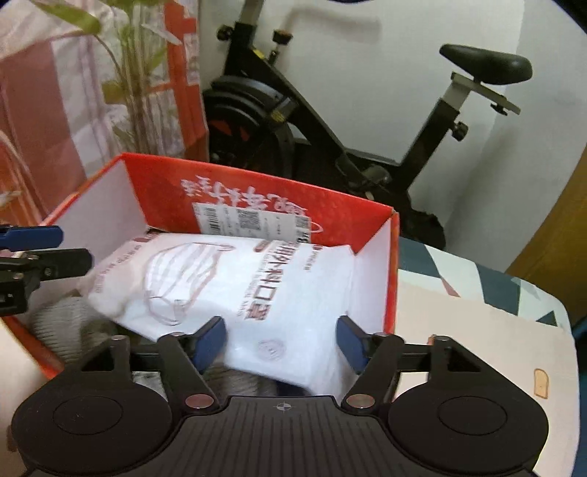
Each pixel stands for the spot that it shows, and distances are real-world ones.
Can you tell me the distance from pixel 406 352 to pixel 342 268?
0.457 feet

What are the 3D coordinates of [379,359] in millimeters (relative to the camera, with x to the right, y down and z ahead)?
(31, 32, 77)

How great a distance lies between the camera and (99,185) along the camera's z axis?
0.242 meters

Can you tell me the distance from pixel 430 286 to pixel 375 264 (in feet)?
0.577

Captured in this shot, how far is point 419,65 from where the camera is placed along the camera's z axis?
2.107 ft

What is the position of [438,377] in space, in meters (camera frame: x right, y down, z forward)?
(0.043, 0.033, 0.061)

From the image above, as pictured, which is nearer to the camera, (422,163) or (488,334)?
(488,334)

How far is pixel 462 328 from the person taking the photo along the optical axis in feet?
0.912

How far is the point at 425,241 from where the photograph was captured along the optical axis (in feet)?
3.039

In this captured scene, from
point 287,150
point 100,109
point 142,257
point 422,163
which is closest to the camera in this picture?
point 142,257

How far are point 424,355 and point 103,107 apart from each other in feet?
1.949

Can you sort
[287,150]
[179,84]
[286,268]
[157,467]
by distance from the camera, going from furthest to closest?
[287,150]
[179,84]
[286,268]
[157,467]

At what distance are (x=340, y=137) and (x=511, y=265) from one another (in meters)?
0.739

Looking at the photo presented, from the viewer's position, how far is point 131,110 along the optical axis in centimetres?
45.7

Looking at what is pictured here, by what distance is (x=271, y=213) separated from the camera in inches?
10.08

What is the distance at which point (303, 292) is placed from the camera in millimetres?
190

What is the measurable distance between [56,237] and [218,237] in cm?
15.7

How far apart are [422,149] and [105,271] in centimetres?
72.9

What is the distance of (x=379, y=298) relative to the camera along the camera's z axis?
0.175 meters

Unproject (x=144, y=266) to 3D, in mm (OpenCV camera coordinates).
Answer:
(-133, 10, 245)

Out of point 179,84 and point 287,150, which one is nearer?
point 179,84

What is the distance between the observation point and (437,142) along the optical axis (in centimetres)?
57.7

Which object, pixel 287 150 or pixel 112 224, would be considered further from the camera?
pixel 287 150
